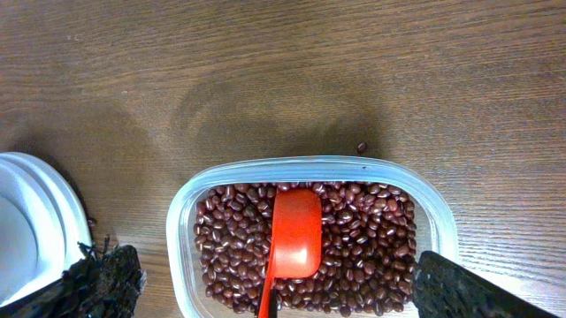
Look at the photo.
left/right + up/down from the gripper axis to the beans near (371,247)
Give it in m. 0.06 meters right, then 0.05 meters down
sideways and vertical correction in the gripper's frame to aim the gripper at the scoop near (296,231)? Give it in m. 0.01 meters right, then 0.03 meters down
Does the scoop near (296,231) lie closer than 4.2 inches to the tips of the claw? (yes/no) Yes
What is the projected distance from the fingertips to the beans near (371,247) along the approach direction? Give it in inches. 3 inches
